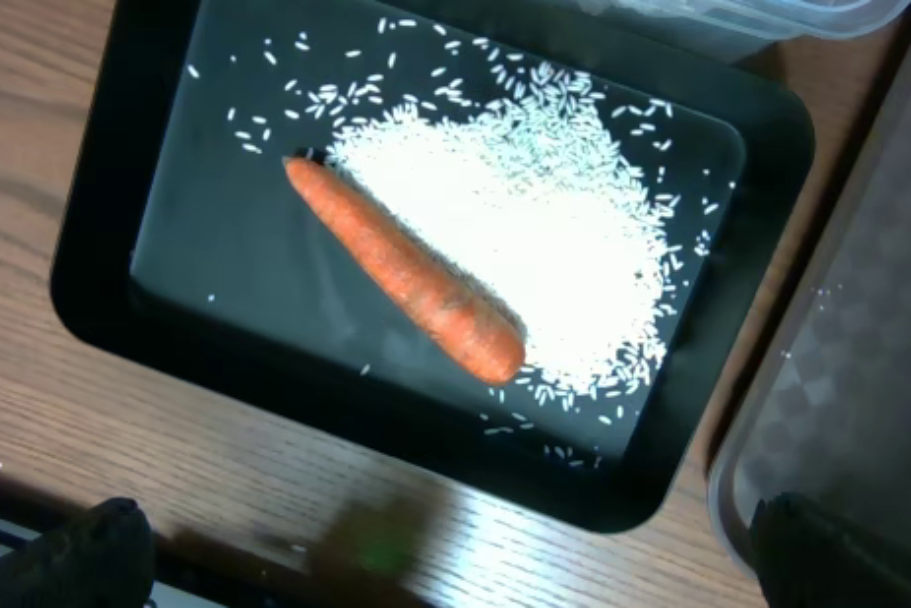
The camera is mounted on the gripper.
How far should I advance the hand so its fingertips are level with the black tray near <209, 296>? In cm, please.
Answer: 20.2 centimetres
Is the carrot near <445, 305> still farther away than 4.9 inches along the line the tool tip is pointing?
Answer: yep
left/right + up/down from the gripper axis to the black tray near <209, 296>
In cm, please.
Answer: left: 11.2 centimetres, down: 5.7 centimetres
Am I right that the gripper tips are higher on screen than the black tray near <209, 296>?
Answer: nope
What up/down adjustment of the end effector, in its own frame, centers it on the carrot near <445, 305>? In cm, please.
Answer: down: 4.6 centimetres
